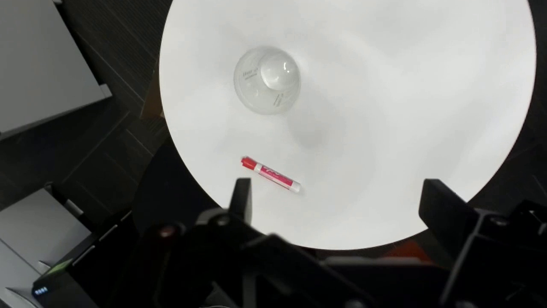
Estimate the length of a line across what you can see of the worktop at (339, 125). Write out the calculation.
True size ≈ 60.6 cm
Edge pixels: (167, 125), (522, 125)
Size in pixels = 522 - 167 = 355 px
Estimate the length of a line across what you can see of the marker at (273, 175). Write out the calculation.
True size ≈ 12.2 cm
Edge pixels: (241, 159), (300, 189)
Size in pixels = sqrt((300 - 241)^2 + (189 - 159)^2) = 66 px
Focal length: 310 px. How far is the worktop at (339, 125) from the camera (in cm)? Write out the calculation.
Depth = focal length * true size / size in pixels = 310 * 60.6 / 355 = 52.9 cm
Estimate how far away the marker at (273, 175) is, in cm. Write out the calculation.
Depth = focal length * true size / size in pixels = 310 * 12.2 / 66 = 57.3 cm
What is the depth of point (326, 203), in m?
0.597
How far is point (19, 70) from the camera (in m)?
0.999
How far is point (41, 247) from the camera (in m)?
1.361
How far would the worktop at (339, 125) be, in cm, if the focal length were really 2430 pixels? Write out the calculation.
Depth = focal length * true size / size in pixels = 2430 * 60.6 / 355 = 414.8 cm
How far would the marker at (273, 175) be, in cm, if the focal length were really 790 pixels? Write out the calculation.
Depth = focal length * true size / size in pixels = 790 * 12.2 / 66 = 146.0 cm
